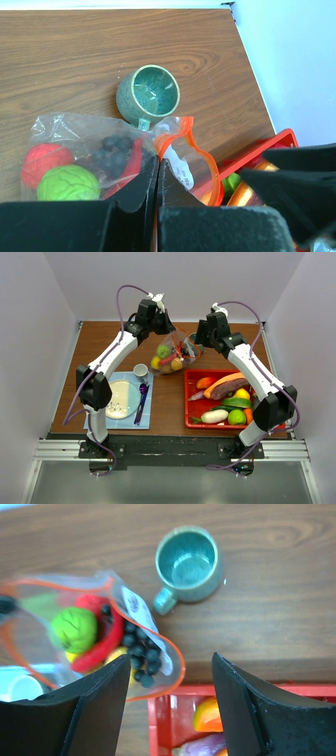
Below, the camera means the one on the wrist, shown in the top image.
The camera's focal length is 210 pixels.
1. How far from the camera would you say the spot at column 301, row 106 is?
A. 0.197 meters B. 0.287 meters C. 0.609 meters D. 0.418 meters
C.
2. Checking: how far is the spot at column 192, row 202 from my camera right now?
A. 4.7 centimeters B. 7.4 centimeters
B.
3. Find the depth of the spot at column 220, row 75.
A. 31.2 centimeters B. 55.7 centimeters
B.
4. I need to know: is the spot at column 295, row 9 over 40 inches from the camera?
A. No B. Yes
A.
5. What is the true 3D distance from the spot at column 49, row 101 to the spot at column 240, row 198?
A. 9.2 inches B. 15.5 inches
B.
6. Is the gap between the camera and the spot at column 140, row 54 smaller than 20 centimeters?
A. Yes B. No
B.
